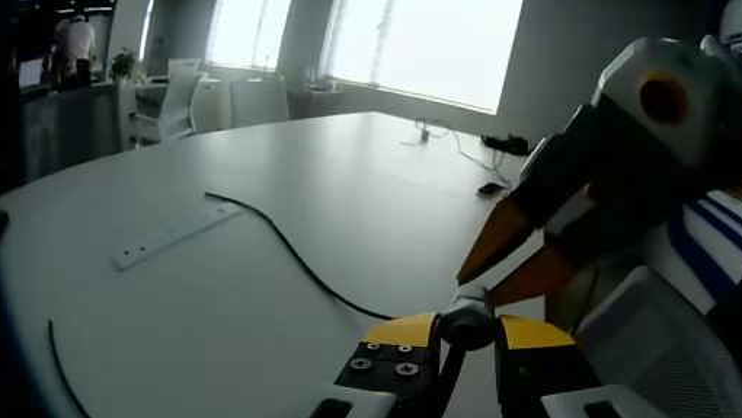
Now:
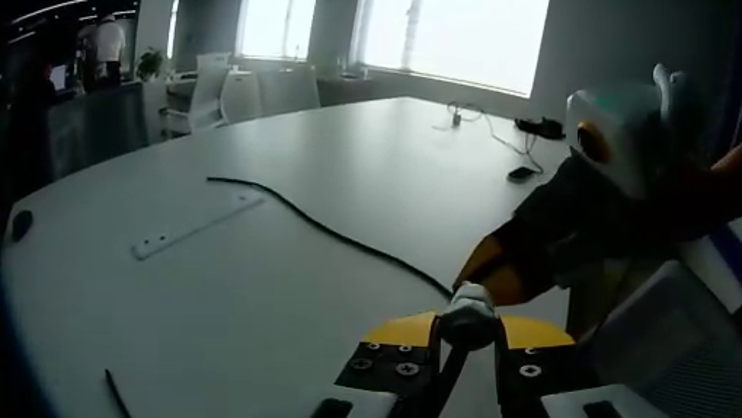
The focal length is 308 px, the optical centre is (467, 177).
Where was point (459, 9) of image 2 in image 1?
[429, 25]
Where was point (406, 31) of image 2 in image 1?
[376, 45]
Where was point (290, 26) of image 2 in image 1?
[261, 35]
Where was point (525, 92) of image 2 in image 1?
[492, 109]
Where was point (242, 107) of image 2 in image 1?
[211, 116]
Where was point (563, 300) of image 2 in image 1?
[540, 307]
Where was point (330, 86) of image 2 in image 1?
[299, 98]
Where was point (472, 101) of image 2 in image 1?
[439, 117]
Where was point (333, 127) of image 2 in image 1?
[303, 140]
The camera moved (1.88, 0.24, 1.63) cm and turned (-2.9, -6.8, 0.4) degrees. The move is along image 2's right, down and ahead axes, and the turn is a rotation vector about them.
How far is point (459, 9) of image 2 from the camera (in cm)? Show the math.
Same point in image 1: (429, 25)
Lens distortion: too large to triangulate
Depth by eye: about 237.2 cm
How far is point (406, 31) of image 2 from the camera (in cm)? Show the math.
Same point in image 1: (376, 45)
Lens distortion: too large to triangulate
Depth by eye: about 261.6 cm
